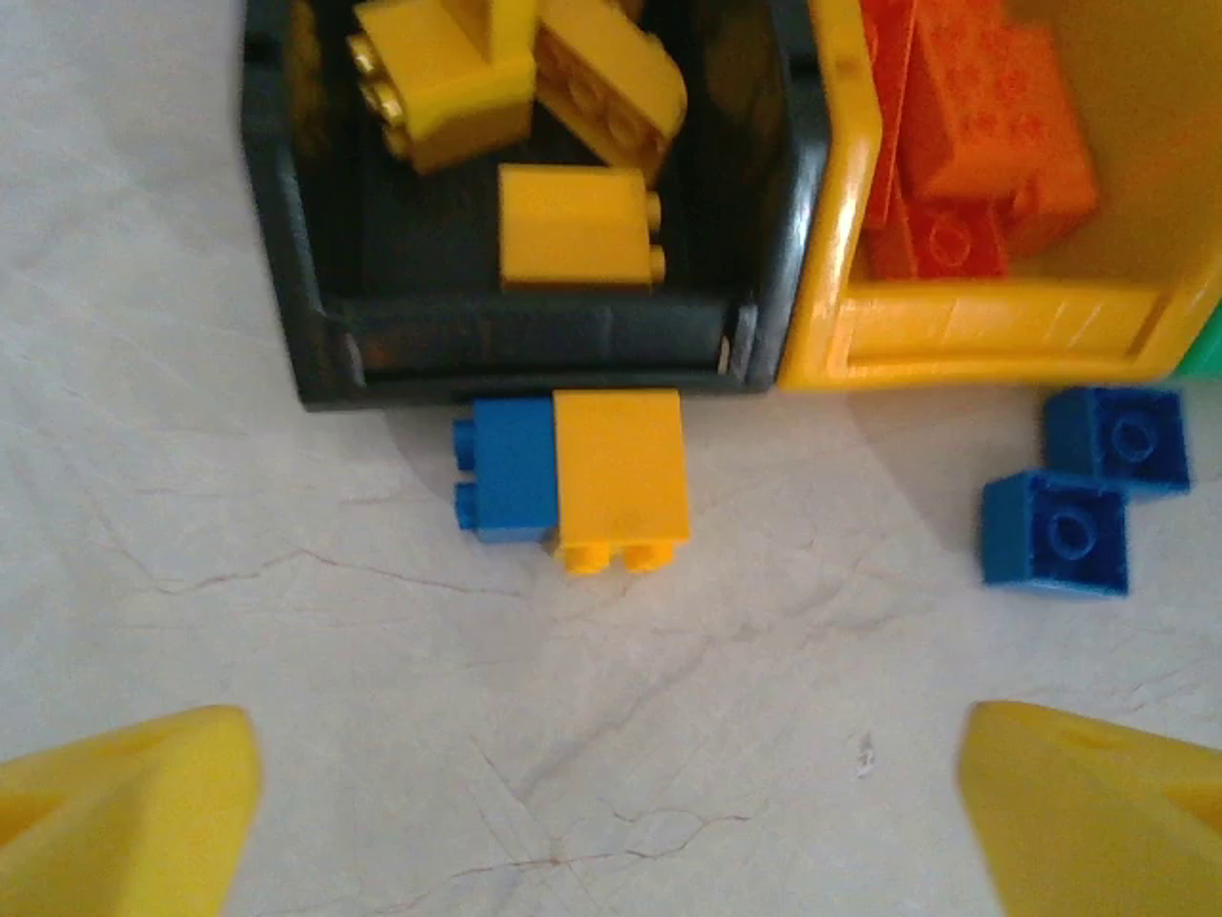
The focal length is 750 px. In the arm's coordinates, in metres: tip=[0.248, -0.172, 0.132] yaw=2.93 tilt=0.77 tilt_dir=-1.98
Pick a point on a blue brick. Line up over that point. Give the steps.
Blue brick: at (506, 470)
Where the gripper would land: (527, 716)
Offset right in the picture ~ -0.009 m
Offset up in the picture ~ 0.056 m
Picture right, in the arm's axes = (cos(yaw), sin(yaw)) = (cos(2.93), sin(2.93)) = (-0.978, 0.210)
Picture up, in the arm's axes = (-sin(yaw), cos(yaw)) = (-0.210, -0.978)
Move = offset right * picture right + offset up * picture up = -0.009 * (-0.978, 0.210) + 0.056 * (-0.210, -0.978) = (-0.003, -0.057) m
Target = tip + move = (0.248, -0.172) + (-0.003, -0.057) = (0.245, -0.229) m
Distance to move = sqrt((-0.003)**2 + (-0.057)**2) = 0.057 m
Already lined up (within 0.02 m)? 0.057 >= 0.02, so no
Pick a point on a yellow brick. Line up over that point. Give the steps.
Yellow brick: at (623, 478)
Where the gripper would land: (527, 716)
Offset right in the picture ~ 0.019 m
Offset up in the picture ~ 0.055 m
Picture right, in the arm's axes = (cos(yaw), sin(yaw)) = (cos(2.93), sin(2.93)) = (-0.978, 0.210)
Picture up, in the arm's axes = (-sin(yaw), cos(yaw)) = (-0.210, -0.978)
Move = offset right * picture right + offset up * picture up = 0.019 * (-0.978, 0.210) + 0.055 * (-0.210, -0.978) = (-0.030, -0.050) m
Target = tip + move = (0.248, -0.172) + (-0.030, -0.050) = (0.218, -0.222) m
Distance to move = sqrt((-0.030)**2 + (-0.050)**2) = 0.058 m
Already lined up (within 0.02 m)? 0.058 >= 0.02, so no
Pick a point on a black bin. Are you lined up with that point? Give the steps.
Black bin: at (535, 354)
Where the gripper would land: (527, 716)
Offset right in the picture ~ -0.004 m
Offset up in the picture ~ 0.084 m
Picture right, in the arm's axes = (cos(yaw), sin(yaw)) = (cos(2.93), sin(2.93)) = (-0.978, 0.210)
Picture up, in the arm's axes = (-sin(yaw), cos(yaw)) = (-0.210, -0.978)
Move = offset right * picture right + offset up * picture up = -0.004 * (-0.978, 0.210) + 0.084 * (-0.210, -0.978) = (-0.014, -0.083) m
Target = tip + move = (0.248, -0.172) + (-0.014, -0.083) = (0.234, -0.255) m
Distance to move = sqrt((-0.014)**2 + (-0.083)**2) = 0.084 m
Lined up (within 0.02 m)? 0.084 >= 0.02, so no
